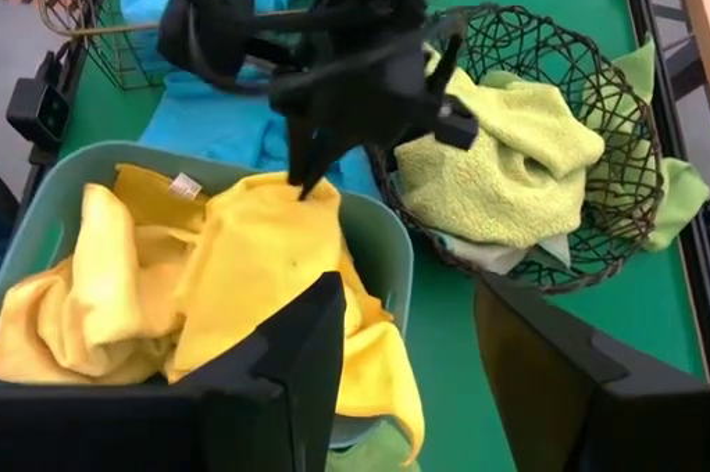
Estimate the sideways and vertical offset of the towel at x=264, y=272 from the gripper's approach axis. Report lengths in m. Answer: Move the gripper 0.077 m to the left and 0.077 m down.
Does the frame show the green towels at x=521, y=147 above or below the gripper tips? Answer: The green towels at x=521, y=147 appears above the gripper tips in the frame.
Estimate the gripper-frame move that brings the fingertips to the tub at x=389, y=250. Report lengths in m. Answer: In the gripper frame, the offset from the fingertips to the tub at x=389, y=250 is 0.008 m to the right, 0.101 m down and 0.252 m forward.
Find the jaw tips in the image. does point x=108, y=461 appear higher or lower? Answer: Point x=108, y=461 is lower in the image.
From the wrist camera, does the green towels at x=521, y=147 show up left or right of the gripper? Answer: It's right for the green towels at x=521, y=147.
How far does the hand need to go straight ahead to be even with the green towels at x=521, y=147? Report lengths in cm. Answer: 30.1 cm along the approach axis.
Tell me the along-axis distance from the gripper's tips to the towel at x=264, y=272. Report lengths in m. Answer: The towel at x=264, y=272: 0.163 m.
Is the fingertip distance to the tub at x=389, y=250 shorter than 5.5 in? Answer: No
